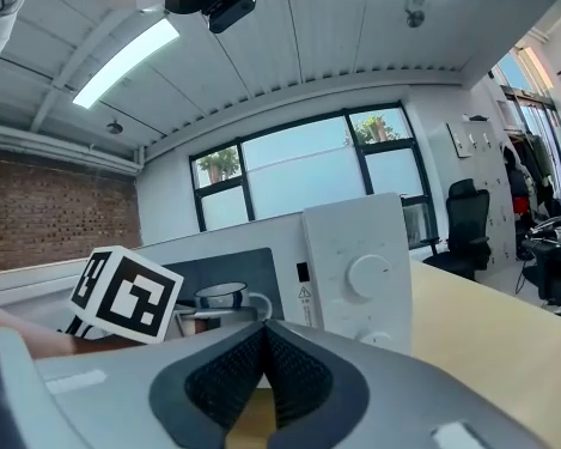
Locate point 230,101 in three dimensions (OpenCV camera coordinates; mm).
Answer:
(-674, -1736, 2225)

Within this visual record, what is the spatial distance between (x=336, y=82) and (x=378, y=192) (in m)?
1.583

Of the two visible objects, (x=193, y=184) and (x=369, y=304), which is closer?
(x=369, y=304)

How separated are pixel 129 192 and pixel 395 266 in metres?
3.791

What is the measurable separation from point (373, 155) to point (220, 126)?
2.215m

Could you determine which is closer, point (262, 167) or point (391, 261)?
point (391, 261)

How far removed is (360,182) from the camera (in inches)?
93.11

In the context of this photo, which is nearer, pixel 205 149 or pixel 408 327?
pixel 408 327

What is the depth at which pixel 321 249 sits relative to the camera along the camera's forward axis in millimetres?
172

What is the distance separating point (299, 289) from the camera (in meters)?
0.203

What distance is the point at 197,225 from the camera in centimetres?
262.1

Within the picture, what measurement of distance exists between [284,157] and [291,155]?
110 millimetres

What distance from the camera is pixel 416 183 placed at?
219.5 centimetres

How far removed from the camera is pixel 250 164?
2.691 metres

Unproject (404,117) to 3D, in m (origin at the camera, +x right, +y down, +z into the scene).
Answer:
(1.829, -1.575, 2.200)

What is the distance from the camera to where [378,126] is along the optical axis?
7.626 ft

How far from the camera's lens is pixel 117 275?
111 millimetres
